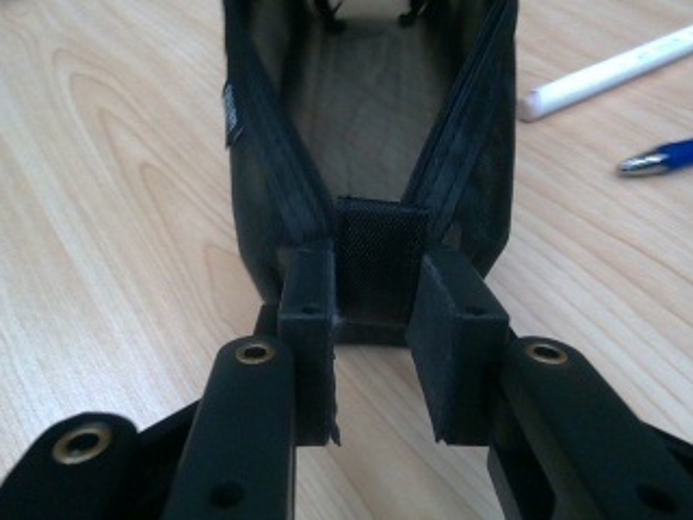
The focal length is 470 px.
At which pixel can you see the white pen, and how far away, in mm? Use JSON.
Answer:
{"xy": [644, 59], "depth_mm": 228}

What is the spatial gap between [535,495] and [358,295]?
0.048 metres

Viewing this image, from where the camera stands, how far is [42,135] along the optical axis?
0.741 ft

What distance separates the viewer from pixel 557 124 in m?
0.220

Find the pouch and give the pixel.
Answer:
(360, 120)

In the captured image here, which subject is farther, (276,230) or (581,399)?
(276,230)

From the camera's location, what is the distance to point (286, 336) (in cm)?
7.4

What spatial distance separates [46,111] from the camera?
23.6 centimetres

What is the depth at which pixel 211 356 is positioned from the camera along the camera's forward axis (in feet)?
0.536

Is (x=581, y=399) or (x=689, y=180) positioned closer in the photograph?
(x=581, y=399)

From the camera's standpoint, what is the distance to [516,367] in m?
0.070

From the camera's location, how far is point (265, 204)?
107 millimetres

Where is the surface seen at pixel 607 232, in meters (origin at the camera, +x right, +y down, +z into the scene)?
(0.101, -0.011, 0.187)

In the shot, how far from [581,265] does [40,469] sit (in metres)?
0.178

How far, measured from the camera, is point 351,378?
0.158 meters

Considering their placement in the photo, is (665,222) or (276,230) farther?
(665,222)

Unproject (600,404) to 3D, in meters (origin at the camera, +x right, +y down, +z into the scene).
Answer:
(0.033, 0.019, 0.062)

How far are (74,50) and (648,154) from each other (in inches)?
11.74
